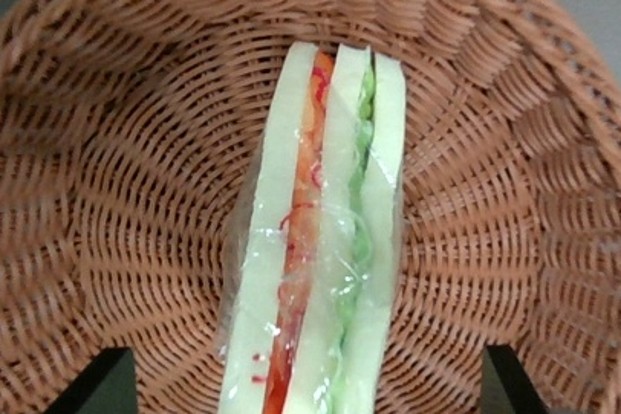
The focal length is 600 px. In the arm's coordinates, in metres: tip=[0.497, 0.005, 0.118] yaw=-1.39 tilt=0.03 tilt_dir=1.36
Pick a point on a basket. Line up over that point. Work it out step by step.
Basket: pixel (534, 176)
Going straight down, the gripper lands at: (350, 312)
Offset right in the picture ~ 0.076 m
Offset up in the picture ~ 0.031 m
Picture right, in the arm's axes = (cos(yaw), sin(yaw)) = (cos(-1.39), sin(-1.39)) = (0.180, -0.984)
Picture up, in the arm's axes = (-sin(yaw), cos(yaw)) = (0.984, 0.180)
Move = offset right * picture right + offset up * picture up = 0.076 * (0.180, -0.984) + 0.031 * (0.984, 0.180) = (0.044, -0.069) m
Target = tip + move = (0.497, 0.005) + (0.044, -0.069) = (0.541, -0.064) m
Length of the move = sqrt(0.044**2 + (-0.069)**2) = 0.082 m
Lined up to begin with (within 0.02 m)? 0.082 >= 0.02, so no
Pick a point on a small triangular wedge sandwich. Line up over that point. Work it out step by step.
Small triangular wedge sandwich: pixel (312, 266)
Going straight down, the gripper lands at: (350, 312)
Offset right in the picture ~ -0.013 m
Offset up in the picture ~ 0.015 m
Picture right, in the arm's axes = (cos(yaw), sin(yaw)) = (cos(-1.39), sin(-1.39)) = (0.180, -0.984)
Picture up, in the arm's axes = (-sin(yaw), cos(yaw)) = (0.984, 0.180)
Move = offset right * picture right + offset up * picture up = -0.013 * (0.180, -0.984) + 0.015 * (0.984, 0.180) = (0.012, 0.015) m
Target = tip + move = (0.497, 0.005) + (0.012, 0.015) = (0.509, 0.020) m
Length of the move = sqrt(0.012**2 + 0.015**2) = 0.019 m
Lined up to begin with (within 0.02 m)? 0.019 < 0.02, so yes
